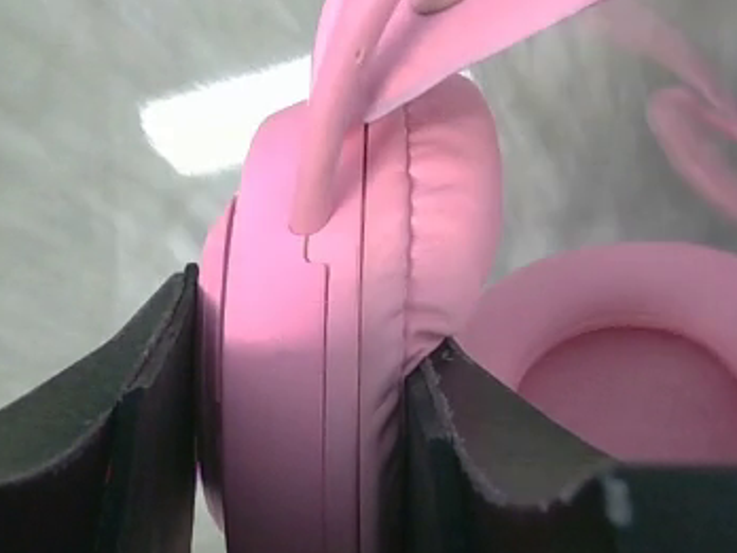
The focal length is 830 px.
Depth reading at the spot at column 416, row 452 in m? Just the number.

0.102

Depth reading at the spot at column 380, row 45 in m? Just the number.

0.109

Depth reading at the spot at column 388, row 393 in m? Just the number.

0.112

Depth reading at the spot at column 676, row 344 in m? Just the number.

0.202

Depth reading at the spot at column 45, row 34 in m? Just the number.

0.375

